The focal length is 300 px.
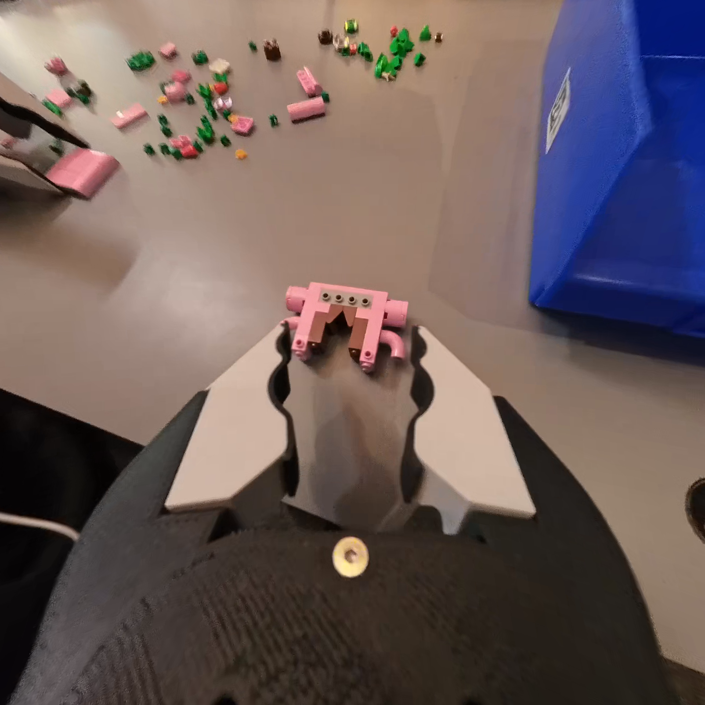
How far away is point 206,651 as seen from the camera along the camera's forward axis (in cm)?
4.0

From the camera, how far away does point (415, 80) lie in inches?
10.80

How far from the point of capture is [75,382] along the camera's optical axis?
192 millimetres

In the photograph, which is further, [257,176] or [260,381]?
[257,176]

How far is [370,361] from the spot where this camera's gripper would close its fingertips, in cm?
2.4

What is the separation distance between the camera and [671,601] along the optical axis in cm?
12.8

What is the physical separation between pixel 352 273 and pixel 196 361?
0.387 feet

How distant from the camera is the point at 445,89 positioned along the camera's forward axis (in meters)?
0.267

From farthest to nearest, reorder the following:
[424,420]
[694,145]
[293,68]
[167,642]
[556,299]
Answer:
[293,68]
[694,145]
[556,299]
[424,420]
[167,642]

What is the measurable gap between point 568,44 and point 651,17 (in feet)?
0.391

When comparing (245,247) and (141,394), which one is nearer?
(141,394)

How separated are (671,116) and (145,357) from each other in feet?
1.398

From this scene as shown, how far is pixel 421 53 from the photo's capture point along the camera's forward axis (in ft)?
0.906

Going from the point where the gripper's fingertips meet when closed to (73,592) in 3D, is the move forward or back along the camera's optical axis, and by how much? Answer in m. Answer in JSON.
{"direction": "back", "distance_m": 0.104}

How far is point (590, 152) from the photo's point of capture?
0.418 ft

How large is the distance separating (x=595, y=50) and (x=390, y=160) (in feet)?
0.426

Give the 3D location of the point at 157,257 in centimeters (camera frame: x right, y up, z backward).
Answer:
(-14.8, 7.2, -22.5)

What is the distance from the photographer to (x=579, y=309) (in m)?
0.147

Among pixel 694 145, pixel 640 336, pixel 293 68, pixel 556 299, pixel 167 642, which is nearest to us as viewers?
pixel 167 642

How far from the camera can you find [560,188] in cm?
15.8

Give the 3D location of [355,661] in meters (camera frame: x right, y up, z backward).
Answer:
(0.000, -0.041, -0.040)

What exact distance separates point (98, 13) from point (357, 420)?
62.1cm

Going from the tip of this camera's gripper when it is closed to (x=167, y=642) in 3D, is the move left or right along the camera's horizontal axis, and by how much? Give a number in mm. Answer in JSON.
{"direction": "left", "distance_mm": 26}

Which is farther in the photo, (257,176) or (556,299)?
(257,176)

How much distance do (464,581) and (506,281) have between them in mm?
185

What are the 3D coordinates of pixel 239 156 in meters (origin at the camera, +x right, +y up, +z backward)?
(-0.097, 0.169, -0.255)

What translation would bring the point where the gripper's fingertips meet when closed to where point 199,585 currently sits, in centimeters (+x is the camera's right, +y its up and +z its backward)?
(-2.4, -5.1, 10.6)
